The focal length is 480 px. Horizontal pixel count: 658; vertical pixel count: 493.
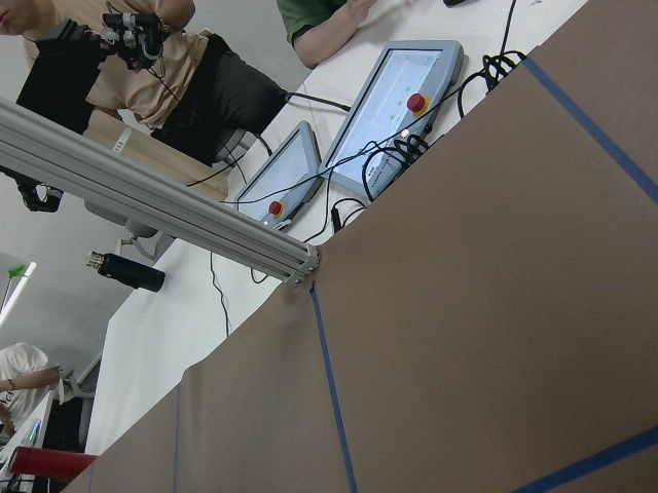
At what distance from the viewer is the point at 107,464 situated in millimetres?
1035

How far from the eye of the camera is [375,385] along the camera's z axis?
53.7 cm

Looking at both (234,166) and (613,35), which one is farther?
(234,166)

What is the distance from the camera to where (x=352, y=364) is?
1.898ft

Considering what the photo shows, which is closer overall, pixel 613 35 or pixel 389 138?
pixel 613 35

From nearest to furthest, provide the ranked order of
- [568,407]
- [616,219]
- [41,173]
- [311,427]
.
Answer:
[568,407]
[616,219]
[41,173]
[311,427]

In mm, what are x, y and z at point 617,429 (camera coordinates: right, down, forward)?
(210, 135, 346)

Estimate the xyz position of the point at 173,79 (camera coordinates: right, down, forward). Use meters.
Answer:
(-0.523, -0.552, 1.583)

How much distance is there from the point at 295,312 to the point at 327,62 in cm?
74.0

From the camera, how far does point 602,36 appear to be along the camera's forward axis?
0.48 meters

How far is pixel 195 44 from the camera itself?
5.259ft

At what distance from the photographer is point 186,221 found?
595 mm

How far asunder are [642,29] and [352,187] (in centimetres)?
48.7

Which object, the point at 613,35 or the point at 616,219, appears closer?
the point at 616,219

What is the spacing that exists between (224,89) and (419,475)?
1.32 metres

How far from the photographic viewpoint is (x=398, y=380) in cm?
51.6

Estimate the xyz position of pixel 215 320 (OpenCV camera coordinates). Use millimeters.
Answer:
(-274, 181, 1133)

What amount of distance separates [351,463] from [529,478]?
206 mm

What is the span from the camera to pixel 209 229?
61.1cm

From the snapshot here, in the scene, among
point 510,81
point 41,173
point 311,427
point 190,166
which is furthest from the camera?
point 190,166

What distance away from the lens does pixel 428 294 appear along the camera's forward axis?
53.0 centimetres

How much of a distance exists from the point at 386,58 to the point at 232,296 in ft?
2.03

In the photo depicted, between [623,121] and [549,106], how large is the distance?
84 mm
